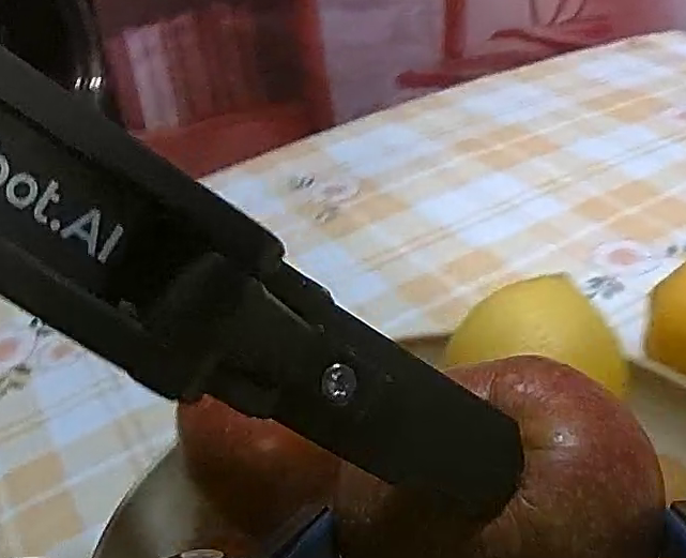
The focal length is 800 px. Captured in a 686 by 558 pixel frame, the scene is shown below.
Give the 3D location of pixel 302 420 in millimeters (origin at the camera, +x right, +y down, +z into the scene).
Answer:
(-6, 19, 106)

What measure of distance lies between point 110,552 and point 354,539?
0.113 metres

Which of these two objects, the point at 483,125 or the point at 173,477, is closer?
the point at 173,477

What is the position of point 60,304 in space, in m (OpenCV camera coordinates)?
(-0.027, 0.002, 0.073)

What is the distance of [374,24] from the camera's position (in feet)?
2.256

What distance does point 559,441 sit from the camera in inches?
4.78

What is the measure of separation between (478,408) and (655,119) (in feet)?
1.324

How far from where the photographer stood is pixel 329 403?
0.347ft

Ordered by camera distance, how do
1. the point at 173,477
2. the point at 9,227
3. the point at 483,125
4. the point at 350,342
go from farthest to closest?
1. the point at 483,125
2. the point at 173,477
3. the point at 350,342
4. the point at 9,227

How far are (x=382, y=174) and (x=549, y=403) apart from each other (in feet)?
1.087

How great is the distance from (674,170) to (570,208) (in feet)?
0.237

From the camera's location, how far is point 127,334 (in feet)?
0.248

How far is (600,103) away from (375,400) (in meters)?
0.440

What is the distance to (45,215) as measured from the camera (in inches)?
2.83

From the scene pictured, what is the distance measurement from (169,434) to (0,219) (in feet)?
0.762

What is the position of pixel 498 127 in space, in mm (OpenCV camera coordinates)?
(94, -94, 480)

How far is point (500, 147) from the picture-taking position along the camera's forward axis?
45.5 centimetres

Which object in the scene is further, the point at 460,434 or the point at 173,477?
the point at 173,477

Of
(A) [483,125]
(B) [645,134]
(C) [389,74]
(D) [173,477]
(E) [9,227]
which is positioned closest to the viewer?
(E) [9,227]

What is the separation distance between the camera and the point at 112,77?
0.728m

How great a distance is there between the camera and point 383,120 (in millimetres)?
519

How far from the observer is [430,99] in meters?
0.538

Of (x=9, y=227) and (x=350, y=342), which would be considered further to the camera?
(x=350, y=342)
